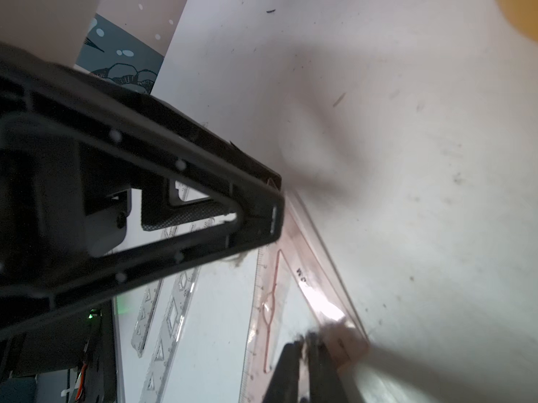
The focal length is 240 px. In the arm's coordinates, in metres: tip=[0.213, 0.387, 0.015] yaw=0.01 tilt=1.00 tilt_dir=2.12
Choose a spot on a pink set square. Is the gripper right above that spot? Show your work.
Pink set square: at (303, 278)
Where the gripper would land: (317, 351)
Offset right in the image ≈ -0.007 m
Offset up in the image ≈ 0.028 m
Image right, in the arm's axes = (cos(yaw), sin(yaw)) = (cos(0.01), sin(0.01)) = (1.000, 0.010)
Image up, in the arm's axes = (-sin(yaw), cos(yaw)) = (-0.010, 1.000)
Move = offset right × image right + offset up × image up = -0.007 × (1.000, 0.010) + 0.028 × (-0.010, 1.000) = (-0.007, 0.028) m
New position = tip + move = (0.213, 0.387) + (-0.007, 0.028) = (0.206, 0.415) m
Distance to move = √((-0.007)² + 0.028²) = 0.029 m
Lined up (within 0.02 m)? 0.029 ≥ 0.02, so no
